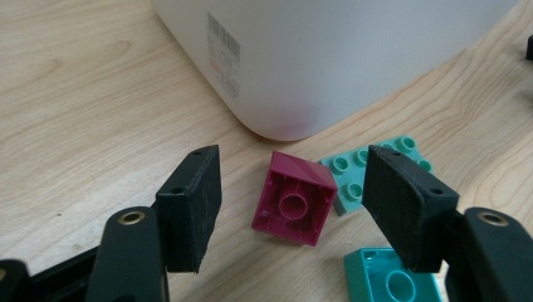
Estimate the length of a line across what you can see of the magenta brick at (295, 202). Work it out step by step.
True span: about 3.7 cm
Edge pixels: (285, 237), (307, 162)
Span in the image = sqrt((307 - 285)^2 + (237 - 162)^2) = 78 px
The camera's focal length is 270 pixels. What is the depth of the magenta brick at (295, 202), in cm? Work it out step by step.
Distance = focal length * true span / span in the image = 270 * 3.7 / 78 = 12.8 cm
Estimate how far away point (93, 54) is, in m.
0.173
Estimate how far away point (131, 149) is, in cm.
14.7
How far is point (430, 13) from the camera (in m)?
0.113
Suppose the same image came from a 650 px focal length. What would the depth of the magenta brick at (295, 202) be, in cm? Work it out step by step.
Distance = focal length * true span / span in the image = 650 * 3.7 / 78 = 30.8 cm
